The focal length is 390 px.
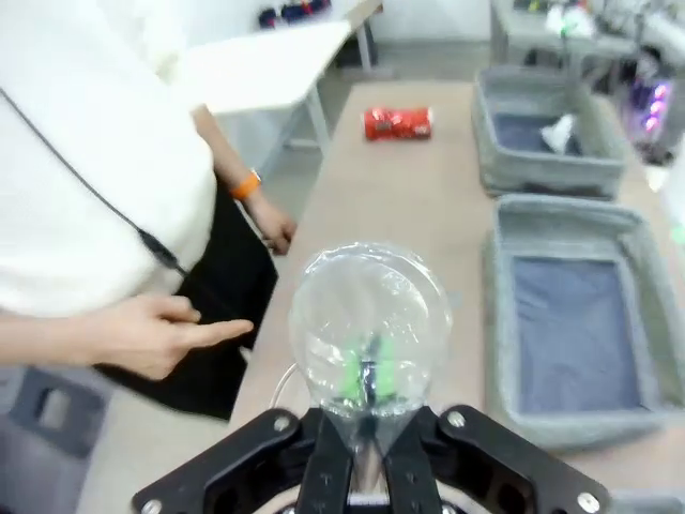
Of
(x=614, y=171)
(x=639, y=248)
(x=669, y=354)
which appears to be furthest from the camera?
(x=614, y=171)

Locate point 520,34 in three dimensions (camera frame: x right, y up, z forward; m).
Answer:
(0.742, 0.982, 1.354)

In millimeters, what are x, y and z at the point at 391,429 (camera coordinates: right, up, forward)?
(11, -44, 97)

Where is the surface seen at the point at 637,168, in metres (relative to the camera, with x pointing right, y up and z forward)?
(0.517, 0.169, 0.543)

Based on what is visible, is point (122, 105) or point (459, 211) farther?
point (459, 211)

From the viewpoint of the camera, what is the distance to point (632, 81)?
1.33m

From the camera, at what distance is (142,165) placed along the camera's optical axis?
37.3cm

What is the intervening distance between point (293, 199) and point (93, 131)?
5.899 feet

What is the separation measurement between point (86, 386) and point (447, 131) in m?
1.66

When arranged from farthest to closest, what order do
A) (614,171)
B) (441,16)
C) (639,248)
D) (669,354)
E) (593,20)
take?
(441,16) → (593,20) → (614,171) → (639,248) → (669,354)

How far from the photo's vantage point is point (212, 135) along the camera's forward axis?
1.812ft

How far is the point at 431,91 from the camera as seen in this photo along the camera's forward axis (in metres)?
0.78

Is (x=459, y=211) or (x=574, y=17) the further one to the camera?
(x=574, y=17)

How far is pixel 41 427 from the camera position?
117.1cm

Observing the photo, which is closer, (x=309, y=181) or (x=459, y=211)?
(x=459, y=211)

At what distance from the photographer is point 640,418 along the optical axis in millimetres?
251

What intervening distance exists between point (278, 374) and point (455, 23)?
3.37 m

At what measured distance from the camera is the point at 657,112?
5.726ft

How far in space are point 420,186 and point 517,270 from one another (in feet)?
0.69

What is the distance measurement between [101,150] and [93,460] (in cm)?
155.2

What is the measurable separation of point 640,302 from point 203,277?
57.8 centimetres

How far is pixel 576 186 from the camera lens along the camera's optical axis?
502mm

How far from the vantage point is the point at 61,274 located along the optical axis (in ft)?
1.01
